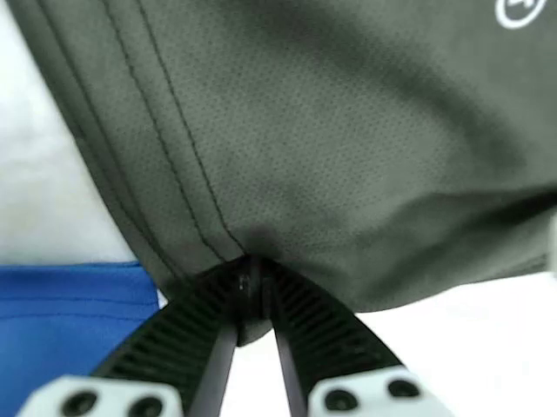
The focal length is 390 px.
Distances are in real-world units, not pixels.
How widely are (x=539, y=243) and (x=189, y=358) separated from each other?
0.356 ft

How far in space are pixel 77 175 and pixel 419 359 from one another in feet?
0.418

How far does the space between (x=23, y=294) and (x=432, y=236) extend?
125 mm

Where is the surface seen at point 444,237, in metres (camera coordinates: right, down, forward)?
(0.052, 0.009, 0.123)

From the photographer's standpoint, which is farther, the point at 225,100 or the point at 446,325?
the point at 446,325

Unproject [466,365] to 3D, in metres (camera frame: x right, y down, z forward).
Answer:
(0.069, 0.058, 0.145)

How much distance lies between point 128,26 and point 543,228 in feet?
0.421

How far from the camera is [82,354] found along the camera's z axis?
0.415 feet

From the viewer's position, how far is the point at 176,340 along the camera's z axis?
0.283 feet

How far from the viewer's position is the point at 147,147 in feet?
0.328

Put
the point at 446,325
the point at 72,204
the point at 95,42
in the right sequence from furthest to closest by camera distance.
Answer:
the point at 446,325
the point at 72,204
the point at 95,42

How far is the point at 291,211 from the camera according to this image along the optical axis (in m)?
0.109

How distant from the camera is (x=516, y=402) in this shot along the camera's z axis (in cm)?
15.6

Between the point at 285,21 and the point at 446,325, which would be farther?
the point at 446,325

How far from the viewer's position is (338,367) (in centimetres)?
7.9

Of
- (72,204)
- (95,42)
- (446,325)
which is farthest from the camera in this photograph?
(446,325)

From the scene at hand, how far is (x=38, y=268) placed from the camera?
11.5 cm

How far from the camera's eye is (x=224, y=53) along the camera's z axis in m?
0.092

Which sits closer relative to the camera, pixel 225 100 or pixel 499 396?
pixel 225 100

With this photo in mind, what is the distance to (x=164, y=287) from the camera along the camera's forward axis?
4.70 inches

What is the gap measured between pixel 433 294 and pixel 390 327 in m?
0.020

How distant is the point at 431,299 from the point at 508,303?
2.7 centimetres

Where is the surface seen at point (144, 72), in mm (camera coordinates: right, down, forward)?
(-32, -32, 93)
